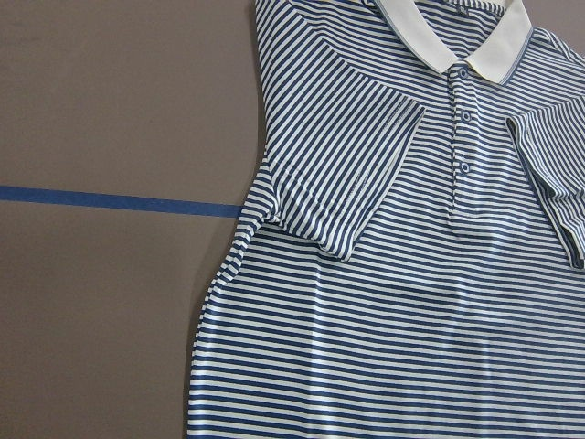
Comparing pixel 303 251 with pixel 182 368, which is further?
pixel 303 251

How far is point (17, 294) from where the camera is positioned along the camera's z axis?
10.66 inches

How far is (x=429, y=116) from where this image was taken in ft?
1.30

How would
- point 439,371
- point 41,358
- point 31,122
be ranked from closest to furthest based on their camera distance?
point 41,358, point 31,122, point 439,371

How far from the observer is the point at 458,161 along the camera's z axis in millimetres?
385

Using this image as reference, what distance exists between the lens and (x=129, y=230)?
299mm

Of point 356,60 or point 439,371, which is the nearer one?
point 439,371

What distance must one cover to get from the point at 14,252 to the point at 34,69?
13.6cm

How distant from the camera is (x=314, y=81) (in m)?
0.37

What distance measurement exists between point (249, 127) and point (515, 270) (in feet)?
0.87

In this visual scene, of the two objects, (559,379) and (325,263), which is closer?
(325,263)

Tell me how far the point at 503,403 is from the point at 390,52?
0.32 meters

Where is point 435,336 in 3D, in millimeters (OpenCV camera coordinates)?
(114, 91, 340)

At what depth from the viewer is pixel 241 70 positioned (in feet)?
1.16

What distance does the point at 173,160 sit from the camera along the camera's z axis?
1.048ft

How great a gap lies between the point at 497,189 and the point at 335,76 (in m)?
0.18

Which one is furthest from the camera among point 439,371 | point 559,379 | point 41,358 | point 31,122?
point 559,379

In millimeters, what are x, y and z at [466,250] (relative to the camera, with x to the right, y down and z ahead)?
(150, 24, 368)

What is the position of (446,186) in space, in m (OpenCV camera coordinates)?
(0.137, -0.032, 0.378)

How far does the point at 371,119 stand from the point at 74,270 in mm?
263

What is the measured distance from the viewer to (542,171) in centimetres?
41.1

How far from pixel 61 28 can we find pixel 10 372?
0.811 ft

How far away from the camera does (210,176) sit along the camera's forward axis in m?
0.33
